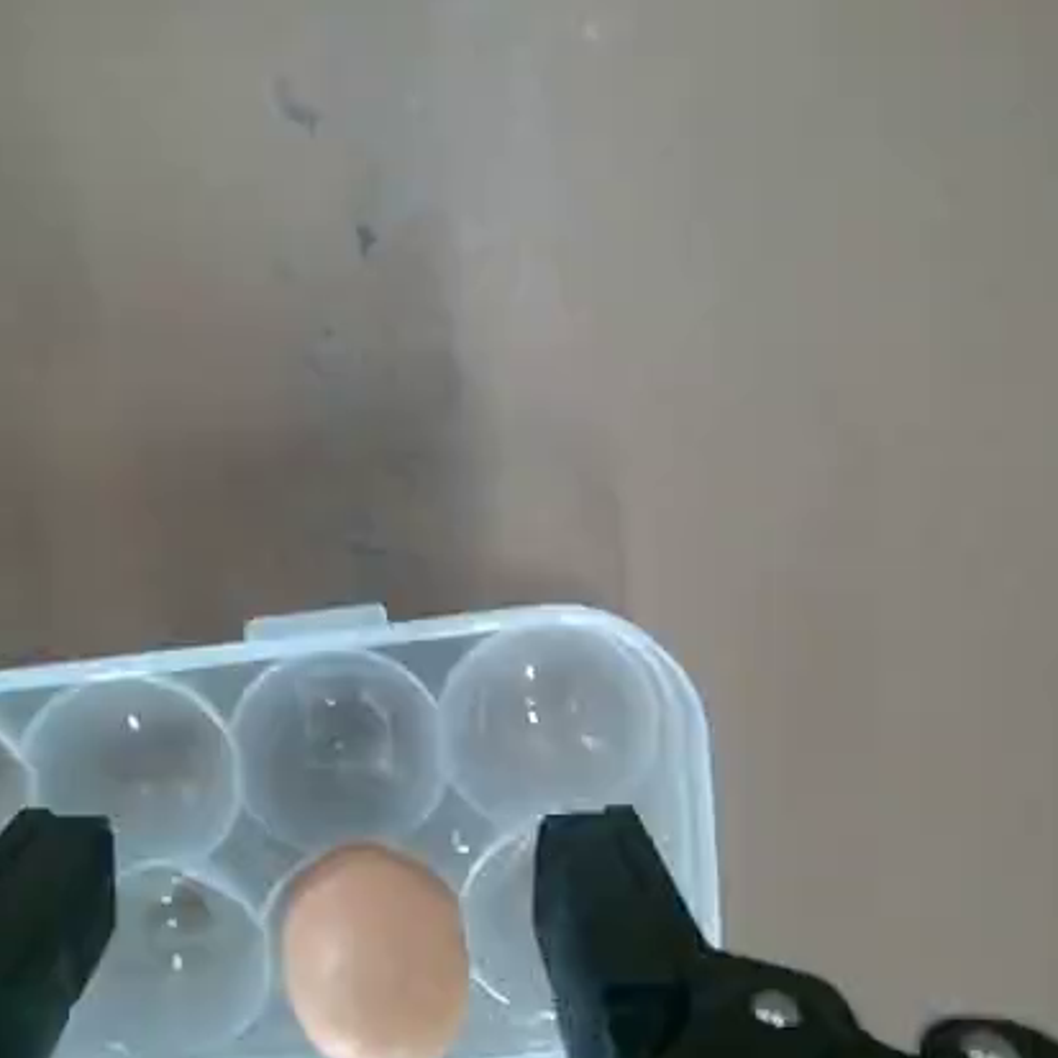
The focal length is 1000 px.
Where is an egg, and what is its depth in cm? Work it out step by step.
Pixel: (372, 941)
Edge pixels: (283, 961), (467, 961)
Apparent size = 467 - 283 = 184 px
Physical size ≈ 4.2 cm
Depth = focal length × physical size / apparent size = 1000 × 4.2 / 184 = 22.8 cm
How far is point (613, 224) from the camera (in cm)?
23.3
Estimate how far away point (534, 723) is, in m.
0.24
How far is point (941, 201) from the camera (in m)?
0.23
